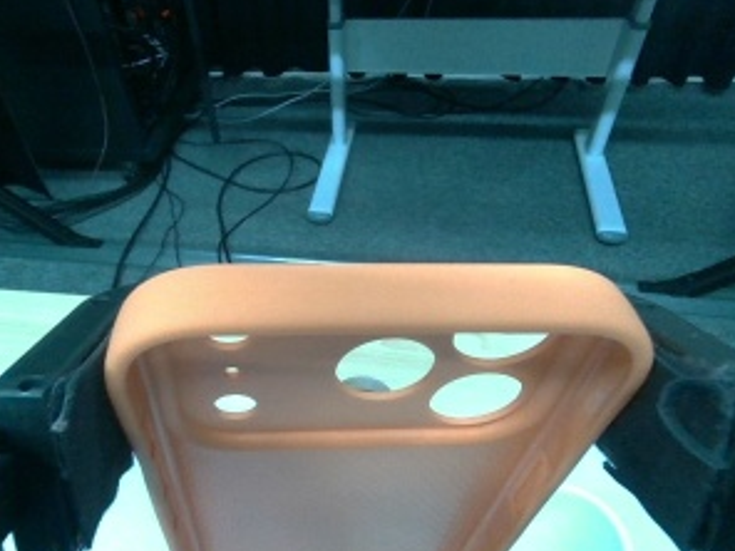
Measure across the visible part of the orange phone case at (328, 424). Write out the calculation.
True size ≈ 7.0 cm
Opposite edges: (122, 424), (607, 424)
Apparent size = 607 - 122 = 485 px
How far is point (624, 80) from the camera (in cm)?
140.0
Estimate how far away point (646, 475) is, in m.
0.076
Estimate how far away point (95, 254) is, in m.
1.465
